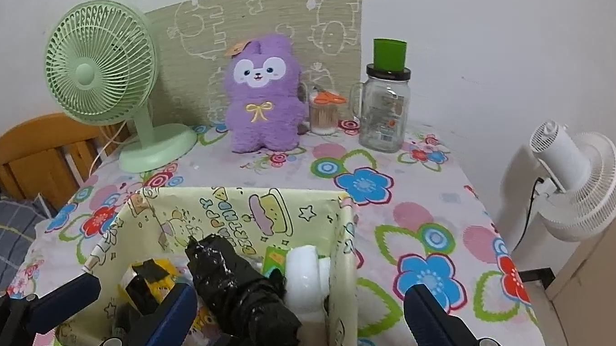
Does the white foam roll at 303,297 surpass 5 cm in width?
Answer: No
Which of these is closer to the viewer: the green fan at 101,54 or the white foam roll at 303,297? Use a full sentence.
Answer: Between the green fan at 101,54 and the white foam roll at 303,297, the one closer to the camera is the white foam roll.
Could you check which is nearer to the camera, the black plastic bag at 245,301 or the box at 157,222? Use a full sentence.
Answer: Between the black plastic bag at 245,301 and the box at 157,222, the one that comes first in depth is the black plastic bag.
